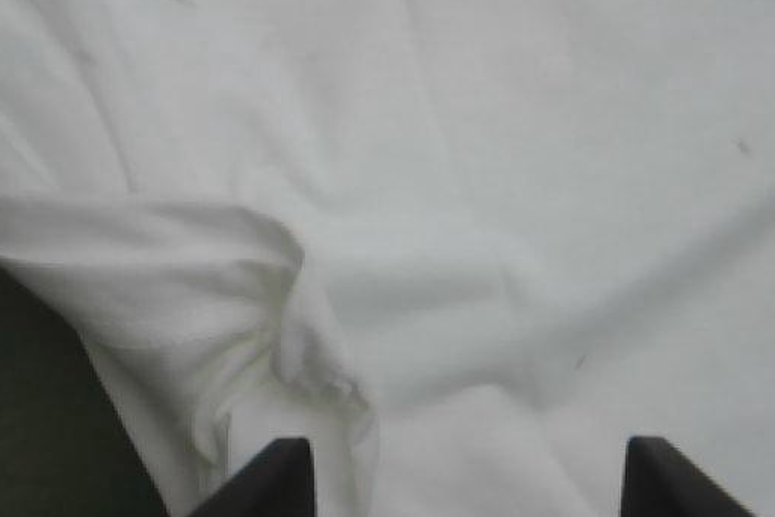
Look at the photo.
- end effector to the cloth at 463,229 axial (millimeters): 101
